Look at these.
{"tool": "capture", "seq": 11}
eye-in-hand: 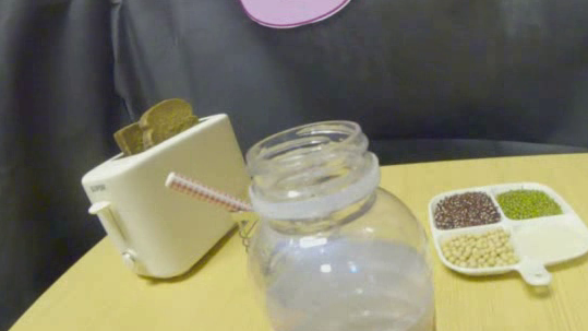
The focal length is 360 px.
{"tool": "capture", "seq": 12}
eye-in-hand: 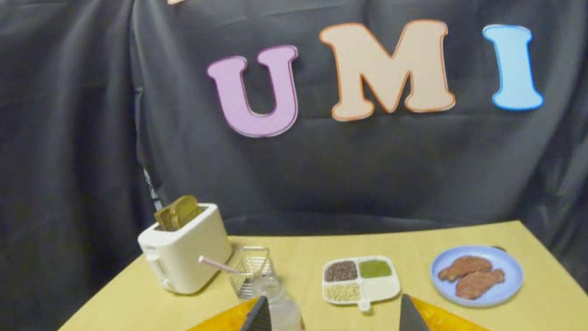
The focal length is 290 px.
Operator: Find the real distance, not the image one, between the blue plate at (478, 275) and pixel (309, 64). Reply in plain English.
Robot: Close to 29.1 inches.
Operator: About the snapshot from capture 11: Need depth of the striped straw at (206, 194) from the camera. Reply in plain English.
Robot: Looks like 11.3 inches.
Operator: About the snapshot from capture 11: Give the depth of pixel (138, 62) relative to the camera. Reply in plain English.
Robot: Estimated at 34.2 inches.
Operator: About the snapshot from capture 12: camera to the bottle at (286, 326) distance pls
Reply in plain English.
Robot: 11.8 inches, roughly.
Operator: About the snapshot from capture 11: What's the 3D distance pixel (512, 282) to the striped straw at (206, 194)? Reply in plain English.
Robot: Just about 10.6 inches.
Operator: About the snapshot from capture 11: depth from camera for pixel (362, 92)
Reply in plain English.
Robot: It's about 26.8 inches away.
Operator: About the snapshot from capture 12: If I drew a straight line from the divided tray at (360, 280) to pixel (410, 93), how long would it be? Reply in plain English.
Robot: It's about 22.1 inches.
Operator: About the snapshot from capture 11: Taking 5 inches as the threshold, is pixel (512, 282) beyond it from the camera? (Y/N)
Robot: Y
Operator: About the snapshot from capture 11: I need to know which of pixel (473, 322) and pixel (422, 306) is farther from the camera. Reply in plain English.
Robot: Pixel (473, 322), I'd say.
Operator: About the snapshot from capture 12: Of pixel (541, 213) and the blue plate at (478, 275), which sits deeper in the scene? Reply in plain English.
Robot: Pixel (541, 213), it's more distant.
